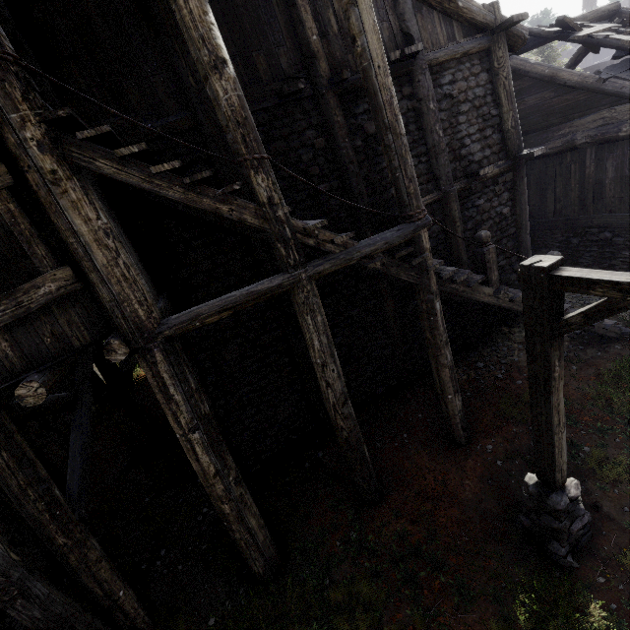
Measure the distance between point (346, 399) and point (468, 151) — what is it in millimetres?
6886

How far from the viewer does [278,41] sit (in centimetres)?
601

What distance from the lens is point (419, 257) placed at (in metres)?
5.53

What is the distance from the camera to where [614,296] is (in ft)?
9.54

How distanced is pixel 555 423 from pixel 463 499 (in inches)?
116

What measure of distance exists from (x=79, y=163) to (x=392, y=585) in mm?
7600

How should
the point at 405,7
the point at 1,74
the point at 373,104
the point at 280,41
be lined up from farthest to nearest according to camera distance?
1. the point at 405,7
2. the point at 280,41
3. the point at 373,104
4. the point at 1,74

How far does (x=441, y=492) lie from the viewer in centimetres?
637

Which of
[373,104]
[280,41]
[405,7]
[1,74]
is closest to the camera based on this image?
[1,74]

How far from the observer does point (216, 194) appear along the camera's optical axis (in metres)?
4.16

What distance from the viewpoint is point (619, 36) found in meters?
8.75

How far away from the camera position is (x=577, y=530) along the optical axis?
15.5ft

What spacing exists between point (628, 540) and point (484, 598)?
2.43 meters

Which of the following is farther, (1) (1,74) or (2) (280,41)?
(2) (280,41)

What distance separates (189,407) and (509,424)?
276 inches

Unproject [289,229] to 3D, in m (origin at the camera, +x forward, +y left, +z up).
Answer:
(4.64, 0.37, 1.25)

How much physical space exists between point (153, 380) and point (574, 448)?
796cm

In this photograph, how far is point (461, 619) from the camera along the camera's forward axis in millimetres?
4609

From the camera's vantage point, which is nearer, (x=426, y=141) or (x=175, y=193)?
(x=175, y=193)

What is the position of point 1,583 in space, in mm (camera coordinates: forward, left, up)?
(3953, 3935, -3366)

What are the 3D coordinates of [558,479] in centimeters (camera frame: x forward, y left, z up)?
(457, -353, -239)

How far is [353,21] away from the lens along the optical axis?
441 cm

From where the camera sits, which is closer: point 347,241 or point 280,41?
point 347,241
